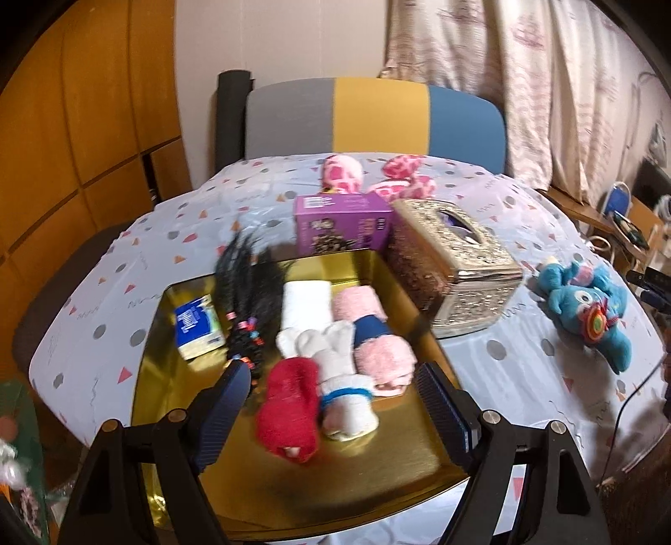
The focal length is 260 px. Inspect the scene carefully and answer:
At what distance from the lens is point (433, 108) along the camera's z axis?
0.772 m

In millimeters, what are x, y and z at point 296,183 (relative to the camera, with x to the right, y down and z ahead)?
(-96, -282, 622)

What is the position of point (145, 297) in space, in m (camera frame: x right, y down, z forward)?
(-0.306, 0.008, 0.340)

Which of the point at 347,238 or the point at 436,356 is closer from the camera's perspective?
the point at 436,356

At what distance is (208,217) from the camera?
1.667 ft

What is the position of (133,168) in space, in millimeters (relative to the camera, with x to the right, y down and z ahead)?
(-883, -549, 786)

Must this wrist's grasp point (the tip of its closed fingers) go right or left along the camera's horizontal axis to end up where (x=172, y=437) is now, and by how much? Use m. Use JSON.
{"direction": "left", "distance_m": 0.049}

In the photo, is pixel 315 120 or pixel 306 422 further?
pixel 315 120

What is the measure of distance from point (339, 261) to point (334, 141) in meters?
0.783

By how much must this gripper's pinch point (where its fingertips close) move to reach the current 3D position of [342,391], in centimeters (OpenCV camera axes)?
(0.7, 4.1, 5.7)

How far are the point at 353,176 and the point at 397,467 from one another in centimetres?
39.4

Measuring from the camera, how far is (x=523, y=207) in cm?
53.1

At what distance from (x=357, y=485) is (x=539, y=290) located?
42.9 centimetres

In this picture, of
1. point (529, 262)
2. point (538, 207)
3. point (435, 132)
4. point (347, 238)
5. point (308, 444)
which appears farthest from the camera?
point (435, 132)

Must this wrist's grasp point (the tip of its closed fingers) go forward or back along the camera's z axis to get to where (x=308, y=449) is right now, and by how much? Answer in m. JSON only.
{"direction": "forward", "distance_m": 0.033}

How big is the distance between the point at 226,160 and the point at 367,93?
2.258 feet

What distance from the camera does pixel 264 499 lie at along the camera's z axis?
0.517ft

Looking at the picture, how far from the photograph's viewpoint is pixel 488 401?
8.55 inches

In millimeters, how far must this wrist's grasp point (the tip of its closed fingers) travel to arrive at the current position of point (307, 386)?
83

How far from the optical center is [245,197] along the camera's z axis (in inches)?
22.39

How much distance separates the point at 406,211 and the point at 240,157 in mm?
1013

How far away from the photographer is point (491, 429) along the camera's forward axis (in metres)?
0.063

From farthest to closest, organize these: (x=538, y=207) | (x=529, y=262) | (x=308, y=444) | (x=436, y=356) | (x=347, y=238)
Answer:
(x=538, y=207) > (x=529, y=262) > (x=347, y=238) > (x=436, y=356) > (x=308, y=444)

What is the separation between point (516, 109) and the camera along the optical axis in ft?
2.235

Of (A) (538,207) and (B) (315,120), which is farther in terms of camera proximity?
(B) (315,120)

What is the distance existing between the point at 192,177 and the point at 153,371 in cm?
147.4

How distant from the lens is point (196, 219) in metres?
0.516
